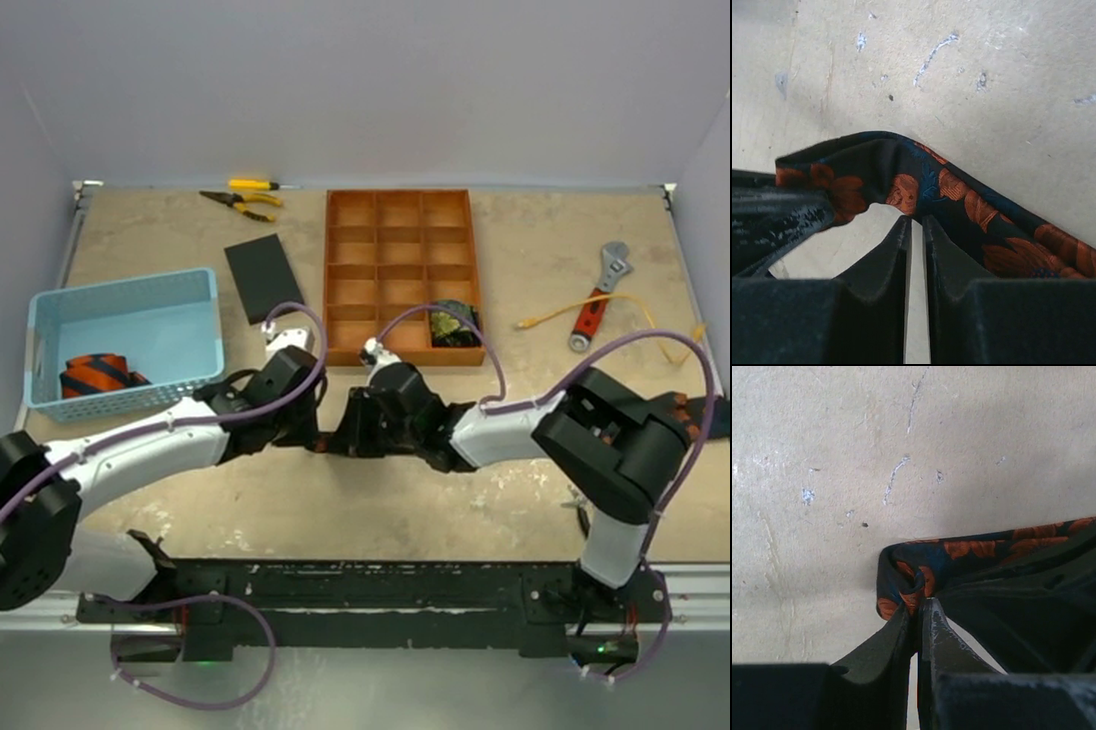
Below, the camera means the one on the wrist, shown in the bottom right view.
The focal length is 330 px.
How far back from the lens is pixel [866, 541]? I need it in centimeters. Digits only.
18.3
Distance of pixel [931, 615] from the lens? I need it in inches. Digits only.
4.8
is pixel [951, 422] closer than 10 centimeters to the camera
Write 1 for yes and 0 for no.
0
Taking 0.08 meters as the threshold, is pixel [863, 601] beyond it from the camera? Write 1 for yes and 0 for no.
1
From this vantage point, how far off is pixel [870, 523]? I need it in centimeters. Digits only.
18.1
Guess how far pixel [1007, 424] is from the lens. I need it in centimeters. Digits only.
18.0
